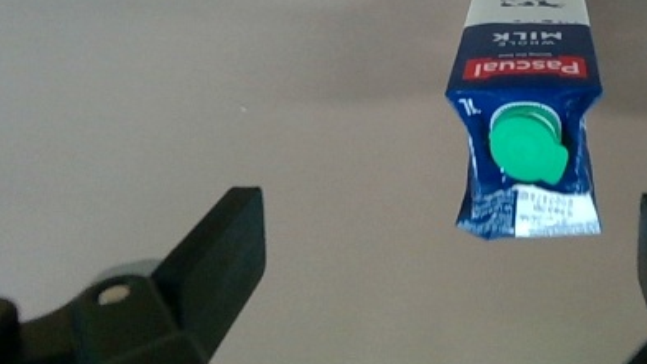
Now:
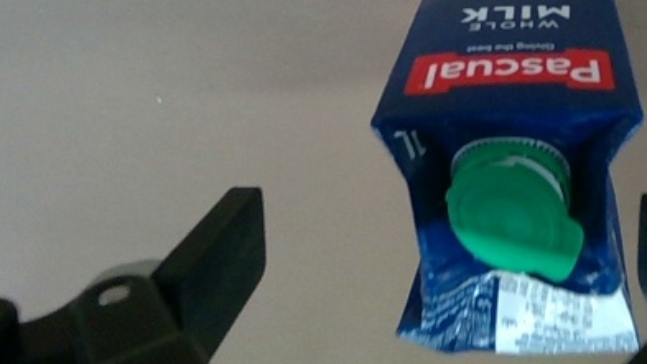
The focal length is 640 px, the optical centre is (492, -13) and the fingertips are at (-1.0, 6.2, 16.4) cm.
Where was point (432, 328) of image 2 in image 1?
[478, 218]
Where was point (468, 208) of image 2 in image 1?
[501, 143]
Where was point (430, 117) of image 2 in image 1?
[479, 91]
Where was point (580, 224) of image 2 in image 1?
[566, 150]
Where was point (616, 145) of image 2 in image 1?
[586, 107]
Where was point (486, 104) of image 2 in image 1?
[511, 84]
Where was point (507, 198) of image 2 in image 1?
[524, 137]
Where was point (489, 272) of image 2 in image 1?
[511, 187]
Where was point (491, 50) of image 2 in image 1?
[513, 56]
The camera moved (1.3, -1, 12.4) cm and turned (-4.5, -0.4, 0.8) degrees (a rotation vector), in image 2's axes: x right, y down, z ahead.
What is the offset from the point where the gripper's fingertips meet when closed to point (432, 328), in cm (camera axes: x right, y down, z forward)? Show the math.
Same point in image 1: (478, 218)
Lens distortion: small
With the camera's turn undone = (478, 218) rotated by (4.5, 0.4, -0.8) degrees = (486, 163)
Shift in y = 163 - 328 = -165 px
Pixels from centre = 163 - (-13) = 176 px
Depth = (focal length * move down - pixels from centre * move ahead) / shift = (640 * (-1) - 176 * 12.4) / (-165) = (-640 - 2182.4) / (-165) = -2822.4 / (-165) = 17.1 cm
Right of the camera = (x - centre x) * depth / focal length = (432 - 492) * 17.1 / 640 = -1.6 cm
Down from the camera = (y - centre y) * depth / focal length = (328 - (-13)) * 17.1 / 640 = 9.1 cm
Offset = (right, down, depth) - fingertips = (-1.6, 9.1, 17.1) - (-1.0, 6.2, 16.4) = (-0.6, 2.9, 0.7) cm
Is that point where the fingertips would close? no
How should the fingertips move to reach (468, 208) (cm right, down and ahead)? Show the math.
Same point in image 1: (501, 143)
Lens distortion: small
With the camera's turn undone = (501, 143) rotated by (4.5, 0.4, -0.8) degrees = (507, 90)
Shift in y = 90 - 208 = -118 px
Pixels from centre = 90 - (-13) = 103 px
Depth = (focal length * move down - pixels from centre * move ahead) / shift = (640 * (-1) - 103 * 12.4) / (-118) = (-640 - 1277.2) / (-118) = -1917.2 / (-118) = 16.2 cm
Right of the camera = (x - centre x) * depth / focal length = (468 - 492) * 16.2 / 640 = -0.6 cm
Down from the camera = (y - centre y) * depth / focal length = (208 - (-13)) * 16.2 / 640 = 5.6 cm
Offset = (right, down, depth) - fingertips = (-0.6, 5.6, 16.2) - (-1.0, 6.2, 16.4) = (0.4, -0.6, -0.2) cm
Is that point where the fingertips would close? yes
